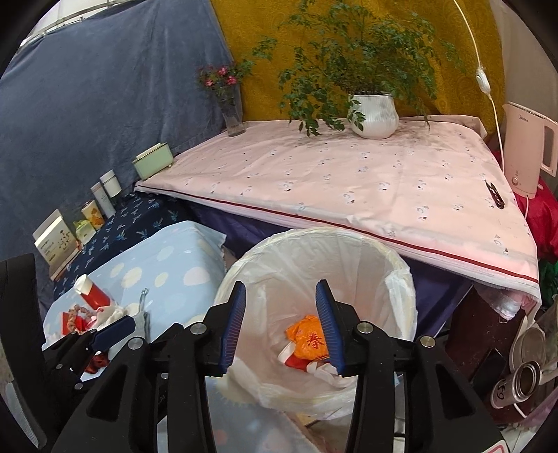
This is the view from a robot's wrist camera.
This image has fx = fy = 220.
is point [354, 275] nearer to camera compared to point [434, 156]
Answer yes or no.
Yes
is point [452, 330] nearer to camera compared to point [241, 307]
Answer yes or no.
No
is point [364, 108] nearer to camera compared to point [197, 275]
Answer yes or no.
No
